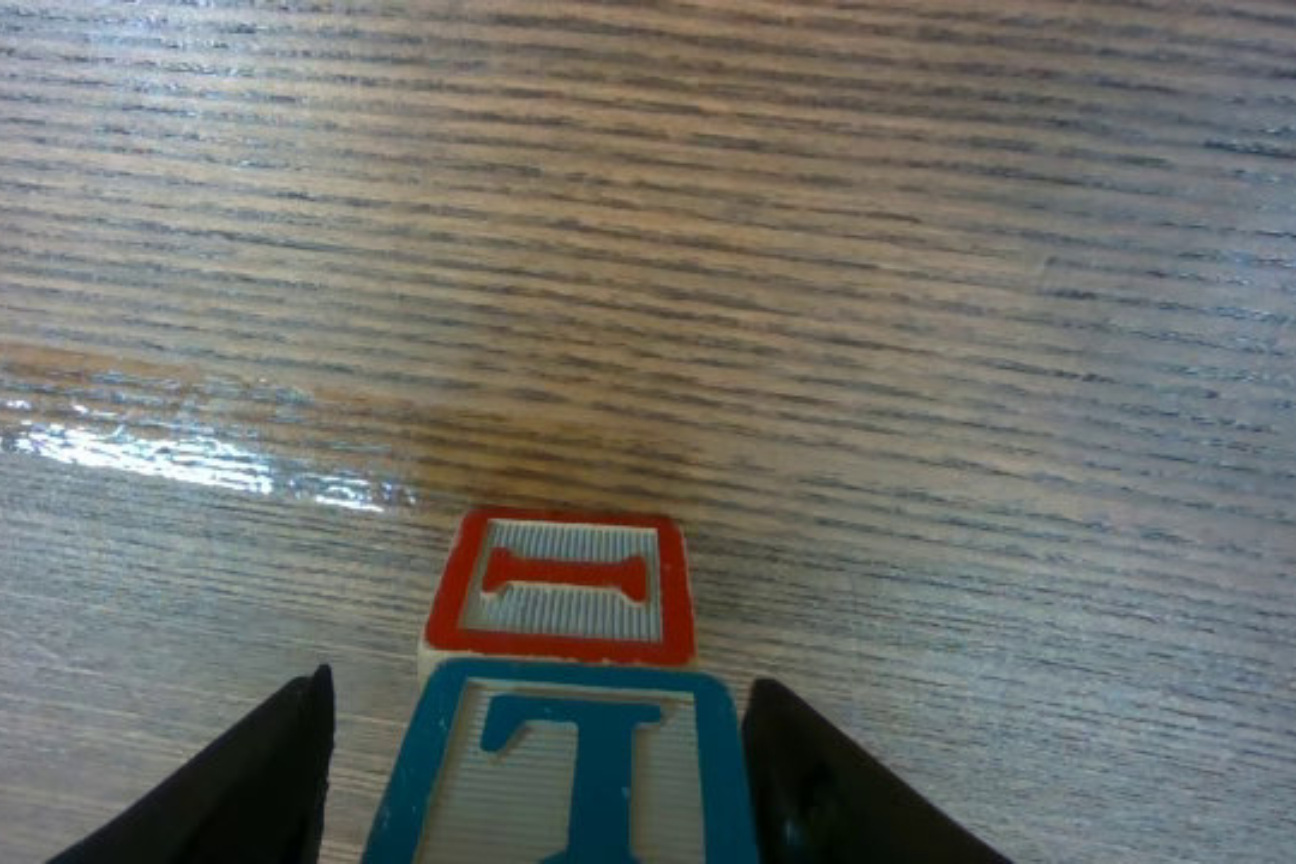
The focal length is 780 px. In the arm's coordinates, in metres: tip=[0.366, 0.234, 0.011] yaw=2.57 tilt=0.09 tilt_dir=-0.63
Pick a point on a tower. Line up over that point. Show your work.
Tower: at (560, 678)
Where the gripper would land: (550, 604)
Offset right in the image ~ 0.003 m
Offset up in the image ~ 0.017 m, ignoring height (the point only appears below the landing spot because of the viewpoint)
Image right, in the arm's axes = (cos(yaw), sin(yaw)) = (cos(2.57), sin(2.57)) = (-0.841, 0.541)
Image up, in the arm's axes = (-sin(yaw), cos(yaw)) = (-0.541, -0.841)
Move = offset right * image right + offset up * image up = 0.003 * (-0.841, 0.541) + 0.017 * (-0.541, -0.841) = (-0.012, -0.013) m
New position = tip + move = (0.366, 0.234) + (-0.012, -0.013) = (0.354, 0.221) m
Length of the move = sqrt((-0.012)**2 + (-0.013)**2) = 0.018 m
Lined up before moving (within 0.02 m)? 0.018 < 0.02, so yes
